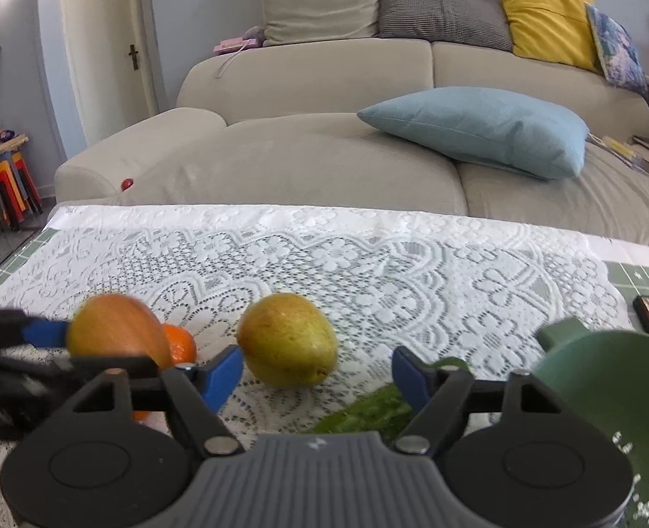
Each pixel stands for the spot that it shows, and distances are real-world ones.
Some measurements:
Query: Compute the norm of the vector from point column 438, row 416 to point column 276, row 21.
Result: Around 1.330 metres
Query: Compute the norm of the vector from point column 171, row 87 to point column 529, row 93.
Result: Around 1.542 metres
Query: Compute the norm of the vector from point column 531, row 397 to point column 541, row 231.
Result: Around 0.371 metres
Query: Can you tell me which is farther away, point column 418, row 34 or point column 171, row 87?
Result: Point column 171, row 87
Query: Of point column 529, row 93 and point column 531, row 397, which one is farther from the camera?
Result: Point column 529, row 93
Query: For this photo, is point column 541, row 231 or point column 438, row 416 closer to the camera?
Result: Point column 438, row 416
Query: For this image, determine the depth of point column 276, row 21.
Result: Around 0.971 metres
